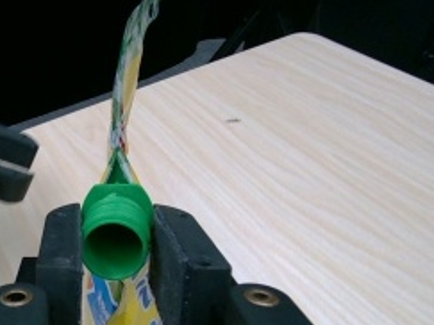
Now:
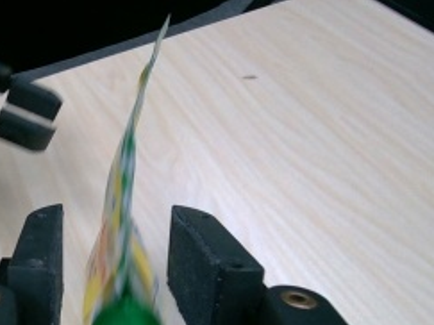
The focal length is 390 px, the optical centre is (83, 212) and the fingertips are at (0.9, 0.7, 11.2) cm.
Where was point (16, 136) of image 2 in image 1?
out of view
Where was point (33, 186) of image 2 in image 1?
[10, 243]
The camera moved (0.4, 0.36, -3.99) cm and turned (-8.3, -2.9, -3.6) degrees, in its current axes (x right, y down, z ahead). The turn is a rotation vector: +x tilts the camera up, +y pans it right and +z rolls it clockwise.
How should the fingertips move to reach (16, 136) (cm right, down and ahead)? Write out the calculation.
Match in image 1: out of view, so can't triangulate
Depth by eye ≈ 26.5 cm
Right of the camera = (x - centre x) * depth / focal length = (16 - 83) * 26.5 / 390 = -4.6 cm
Down from the camera = (y - centre y) * depth / focal length = (136 - 212) * 26.5 / 390 = -5.2 cm
From the fingertips = (right, down, depth) - fingertips = (-4.6, -5.2, 26.5) - (0.9, 0.7, 11.2) = (-5.5, -5.9, 15.3) cm
Between the fingers? no
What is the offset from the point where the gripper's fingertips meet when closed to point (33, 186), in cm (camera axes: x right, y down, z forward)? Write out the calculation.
Match in image 1: (10, 243)
Lens distortion: small
Without the rotation = (10, 243) rotated by (8.3, 2.9, 3.6) degrees = (30, 182)
Disparity in y = 182 - 186 = -4 px, too small to triangulate
Depth by eye ≈ 37.0 cm
Right of the camera = (x - centre x) * depth / focal length = (33 - 83) * 37.0 / 390 = -4.7 cm
Down from the camera = (y - centre y) * depth / focal length = (186 - 212) * 37.0 / 390 = -2.5 cm
From the fingertips = (right, down, depth) - fingertips = (-4.7, -2.5, 37.0) - (0.9, 0.7, 11.2) = (-5.6, -3.2, 25.8) cm
Between the fingers? no
